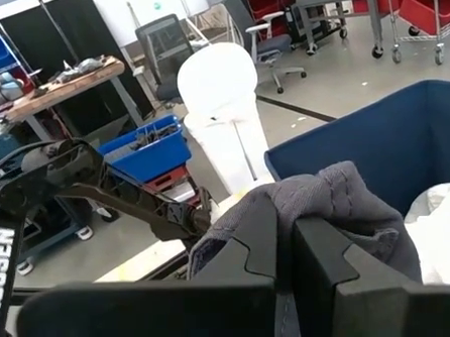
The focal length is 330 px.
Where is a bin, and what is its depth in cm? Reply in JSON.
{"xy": [449, 131], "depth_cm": 43.4}
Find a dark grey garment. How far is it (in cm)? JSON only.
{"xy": [331, 195], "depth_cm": 9.9}
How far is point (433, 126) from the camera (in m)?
0.45
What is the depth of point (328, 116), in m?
2.61
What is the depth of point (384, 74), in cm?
288.2
